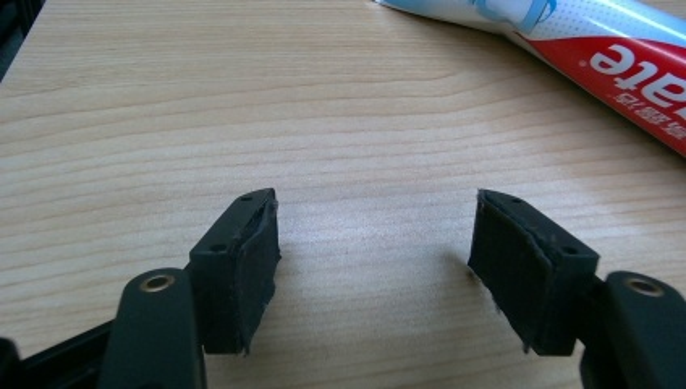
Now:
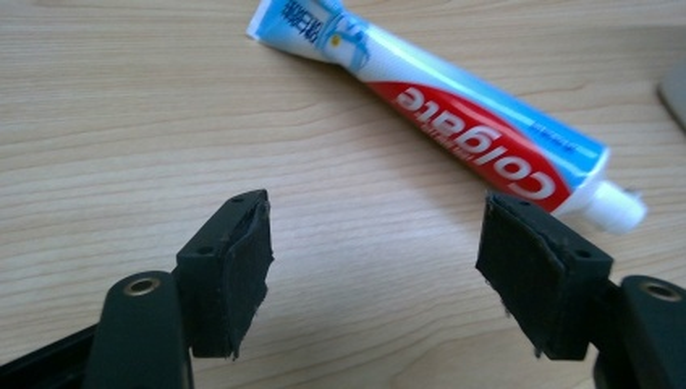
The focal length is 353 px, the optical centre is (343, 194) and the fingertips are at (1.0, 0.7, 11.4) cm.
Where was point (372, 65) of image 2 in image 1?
[558, 18]
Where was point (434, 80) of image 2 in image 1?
[656, 32]
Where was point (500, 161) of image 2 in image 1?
out of view
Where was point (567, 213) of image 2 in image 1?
out of view
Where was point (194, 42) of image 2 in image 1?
[308, 4]
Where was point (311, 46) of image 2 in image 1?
[464, 0]
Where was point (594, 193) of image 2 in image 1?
out of view
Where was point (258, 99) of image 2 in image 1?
[388, 66]
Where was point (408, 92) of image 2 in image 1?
[612, 50]
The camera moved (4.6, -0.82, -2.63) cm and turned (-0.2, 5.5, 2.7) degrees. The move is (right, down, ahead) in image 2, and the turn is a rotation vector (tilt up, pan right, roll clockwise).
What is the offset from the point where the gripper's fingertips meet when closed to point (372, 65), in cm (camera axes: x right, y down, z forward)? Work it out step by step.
In image 1: (558, 18)
Lens distortion: small
Corrected for the turn = (558, 18) rotated by (0.2, -5.5, -2.7) degrees = (506, 17)
Parallax in x = 506 - 372 = 134 px
Pixels from centre = 506 - 343 = 163 px
Depth = (focal length * move right - pixels from centre * move ahead) / parallax = (353 * 4.6 - 163 * (-2.63)) / 134 = (1623.8 - (-428.69)) / 134 = 2052.49 / 134 = 15.3 cm
Right of the camera = (x - centre x) * depth / focal length = (372 - 343) * 15.3 / 353 = 1.3 cm
Down from the camera = (y - centre y) * depth / focal length = (65 - 194) * 15.3 / 353 = -5.6 cm
Offset = (right, down, depth) - fingertips = (1.3, -5.6, 15.3) - (1.0, 0.7, 11.4) = (0.3, -6.3, 3.9) cm
Between the fingers? no
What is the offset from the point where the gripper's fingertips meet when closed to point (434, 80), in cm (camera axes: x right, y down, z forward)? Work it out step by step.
In image 1: (656, 32)
Lens distortion: small
Corrected for the turn = (656, 32) rotated by (0.2, -5.5, -2.7) degrees = (593, 30)
Parallax in x = 593 - 434 = 159 px
Pixels from centre = 593 - 343 = 250 px
Depth = (focal length * move right - pixels from centre * move ahead) / parallax = (353 * 4.6 - 250 * (-2.63)) / 159 = (1623.8 - (-657.5)) / 159 = 2281.3 / 159 = 14.3 cm
Right of the camera = (x - centre x) * depth / focal length = (434 - 343) * 14.3 / 353 = 3.7 cm
Down from the camera = (y - centre y) * depth / focal length = (80 - 194) * 14.3 / 353 = -4.6 cm
Offset = (right, down, depth) - fingertips = (3.7, -4.6, 14.3) - (1.0, 0.7, 11.4) = (2.7, -5.3, 2.9) cm
Between the fingers? no
